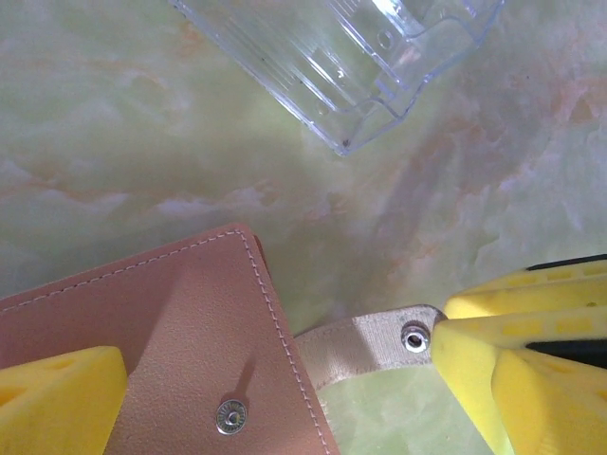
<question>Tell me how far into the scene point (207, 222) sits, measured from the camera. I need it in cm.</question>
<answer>Roughly 12.3 cm.</answer>
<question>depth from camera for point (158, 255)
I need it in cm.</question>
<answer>Roughly 10.4 cm.</answer>
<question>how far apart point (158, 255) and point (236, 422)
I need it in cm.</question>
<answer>Roughly 5.1 cm.</answer>
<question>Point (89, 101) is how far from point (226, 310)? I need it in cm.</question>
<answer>Roughly 7.4 cm.</answer>
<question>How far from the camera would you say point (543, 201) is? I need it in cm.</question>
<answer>Roughly 22.5 cm.</answer>
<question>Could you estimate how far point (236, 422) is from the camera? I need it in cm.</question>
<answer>Roughly 10.3 cm.</answer>
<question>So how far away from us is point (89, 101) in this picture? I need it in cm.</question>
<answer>Roughly 11.0 cm.</answer>
